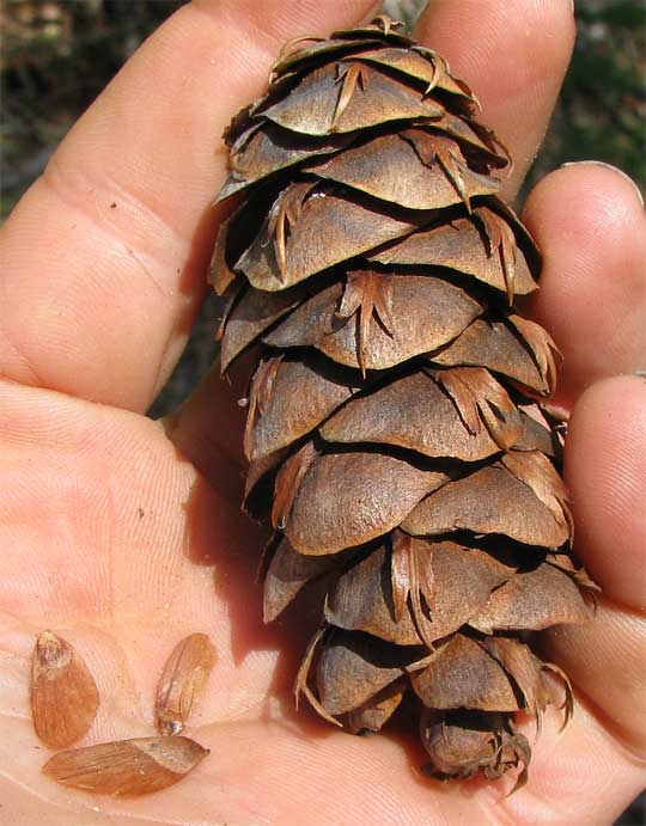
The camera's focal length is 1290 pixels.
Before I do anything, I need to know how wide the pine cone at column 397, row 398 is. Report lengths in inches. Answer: around 1.3 in
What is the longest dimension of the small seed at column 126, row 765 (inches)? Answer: around 0.7 in
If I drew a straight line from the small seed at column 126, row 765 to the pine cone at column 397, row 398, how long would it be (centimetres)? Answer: around 5.0 cm
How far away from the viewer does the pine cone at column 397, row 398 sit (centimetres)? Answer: around 13.3 cm
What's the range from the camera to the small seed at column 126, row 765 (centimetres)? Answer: around 13.9 cm
